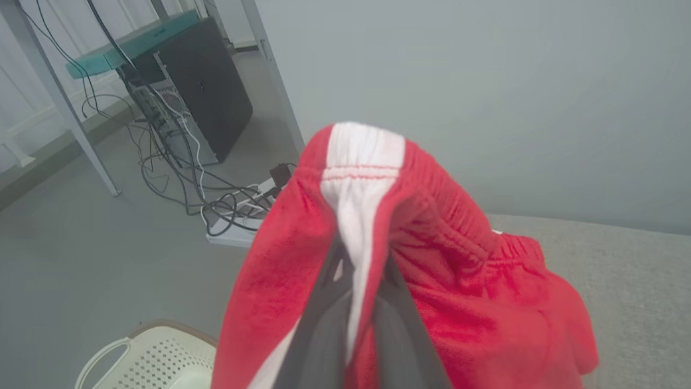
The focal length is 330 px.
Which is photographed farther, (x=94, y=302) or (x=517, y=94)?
(x=94, y=302)

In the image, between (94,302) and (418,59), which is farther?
(94,302)

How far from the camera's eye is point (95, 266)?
40.45 inches

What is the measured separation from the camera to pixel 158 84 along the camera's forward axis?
1.125m

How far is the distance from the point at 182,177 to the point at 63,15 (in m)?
1.350

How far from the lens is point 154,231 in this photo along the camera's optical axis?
1.094 meters

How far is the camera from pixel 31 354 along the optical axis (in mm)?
813

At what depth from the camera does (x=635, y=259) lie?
24.8 cm

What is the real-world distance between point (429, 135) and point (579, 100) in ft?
0.736

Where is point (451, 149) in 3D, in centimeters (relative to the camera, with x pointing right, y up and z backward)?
(18.6, 7.9, -56.9)

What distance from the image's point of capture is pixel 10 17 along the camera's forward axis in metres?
0.925

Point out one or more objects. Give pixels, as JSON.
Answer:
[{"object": "red garment", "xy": [504, 320]}]

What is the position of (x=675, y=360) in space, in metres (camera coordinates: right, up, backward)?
(0.213, -0.106, -0.182)

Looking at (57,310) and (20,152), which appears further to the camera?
(20,152)

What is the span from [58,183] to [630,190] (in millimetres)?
2102

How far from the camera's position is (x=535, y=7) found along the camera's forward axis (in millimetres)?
397

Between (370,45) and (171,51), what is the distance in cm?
91.7

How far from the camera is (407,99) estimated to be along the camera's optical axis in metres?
0.544
